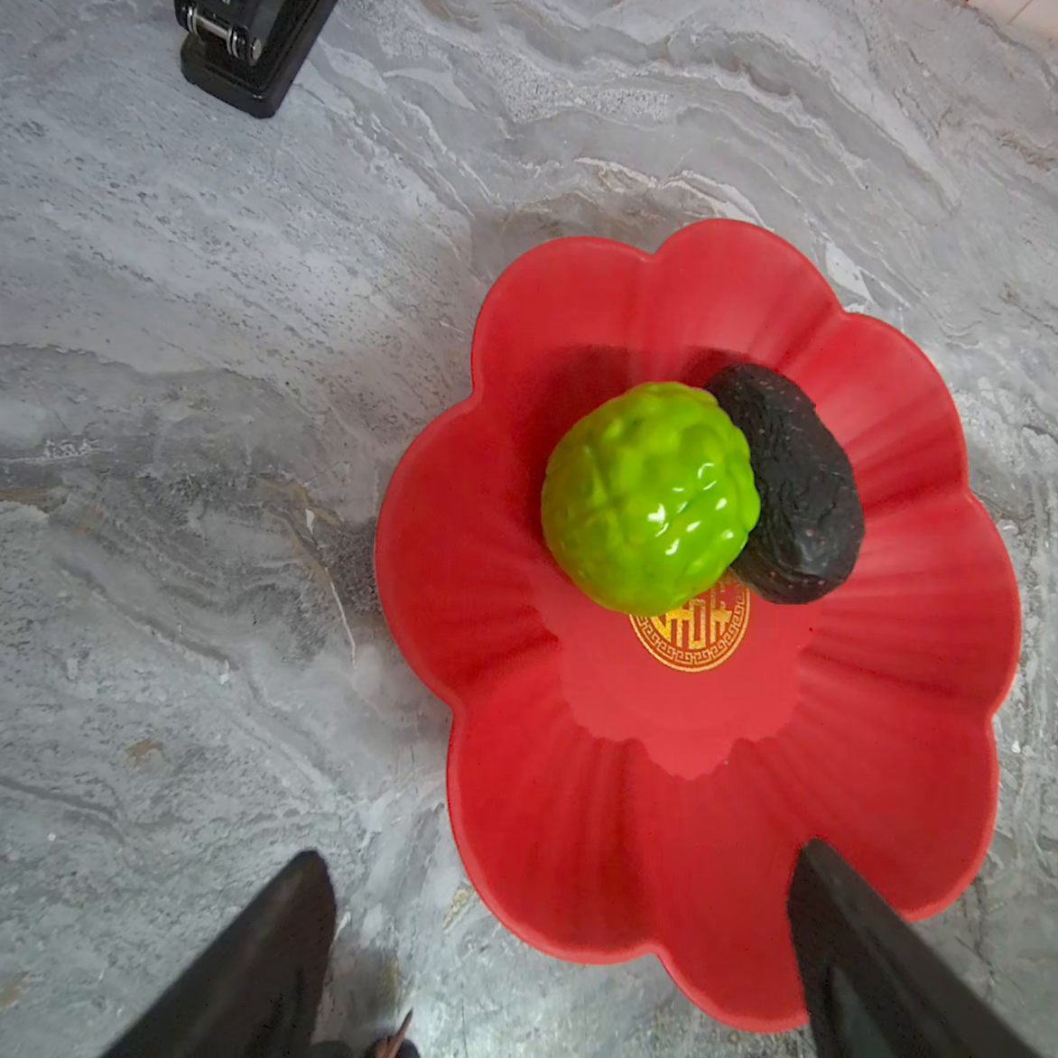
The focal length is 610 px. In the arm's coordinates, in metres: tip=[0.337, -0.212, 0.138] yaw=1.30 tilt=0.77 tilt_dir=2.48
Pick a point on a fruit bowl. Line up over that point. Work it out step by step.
Fruit bowl: pixel (696, 820)
Where the gripper would land: (458, 802)
Offset right in the image ~ 0.098 m
Offset up in the image ~ -0.017 m
Image right, in the arm's axes = (cos(yaw), sin(yaw)) = (cos(1.30), sin(1.30)) = (0.267, 0.964)
Image up, in the arm's axes = (-sin(yaw), cos(yaw)) = (-0.964, 0.267)
Move = offset right * image right + offset up * image up = 0.098 * (0.267, 0.964) + (-0.017) * (-0.964, 0.267) = (0.043, 0.090) m
Goal = tip + move = (0.337, -0.212) + (0.043, 0.090) = (0.380, -0.122) m
Length of the move = sqrt(0.043**2 + 0.090**2) = 0.100 m
Lined up already (within 0.02 m)? 0.100 >= 0.02, so no
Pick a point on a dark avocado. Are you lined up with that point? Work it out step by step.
Dark avocado: pixel (800, 481)
Where the gripper would land: (458, 802)
Offset right in the image ~ 0.119 m
Offset up in the image ~ 0.094 m
Image right, in the arm's axes = (cos(yaw), sin(yaw)) = (cos(1.30), sin(1.30)) = (0.267, 0.964)
Image up, in the arm's axes = (-sin(yaw), cos(yaw)) = (-0.964, 0.267)
Move = offset right * image right + offset up * image up = 0.119 * (0.267, 0.964) + 0.094 * (-0.964, 0.267) = (-0.059, 0.140) m
Goal = tip + move = (0.337, -0.212) + (-0.059, 0.140) = (0.278, -0.072) m
Length of the move = sqrt((-0.059)**2 + 0.140**2) = 0.152 m
Lined up (within 0.02 m)? 0.152 >= 0.02, so no
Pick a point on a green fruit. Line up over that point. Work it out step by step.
Green fruit: pixel (648, 495)
Where the gripper would land: (458, 802)
Offset right in the image ~ 0.049 m
Offset up in the image ~ 0.079 m
Image right, in the arm's axes = (cos(yaw), sin(yaw)) = (cos(1.30), sin(1.30)) = (0.267, 0.964)
Image up, in the arm's axes = (-sin(yaw), cos(yaw)) = (-0.964, 0.267)
Move = offset right * image right + offset up * image up = 0.049 * (0.267, 0.964) + 0.079 * (-0.964, 0.267) = (-0.063, 0.068) m
Goal = tip + move = (0.337, -0.212) + (-0.063, 0.068) = (0.274, -0.144) m
Length of the move = sqrt((-0.063)**2 + 0.068**2) = 0.093 m
Lined up already (within 0.02 m)? 0.093 >= 0.02, so no
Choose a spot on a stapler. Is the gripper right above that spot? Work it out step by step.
Stapler: pixel (246, 32)
Where the gripper would land: (458, 802)
Offset right in the image ~ -0.076 m
Offset up in the image ~ 0.226 m
Image right, in the arm's axes = (cos(yaw), sin(yaw)) = (cos(1.30), sin(1.30)) = (0.267, 0.964)
Image up, in the arm's axes = (-sin(yaw), cos(yaw)) = (-0.964, 0.267)
Move = offset right * image right + offset up * image up = -0.076 * (0.267, 0.964) + 0.226 * (-0.964, 0.267) = (-0.238, -0.013) m
Goal = tip + move = (0.337, -0.212) + (-0.238, -0.013) = (0.099, -0.225) m
Length of the move = sqrt((-0.238)**2 + (-0.013)**2) = 0.238 m
Lined up (within 0.02 m)? 0.238 >= 0.02, so no
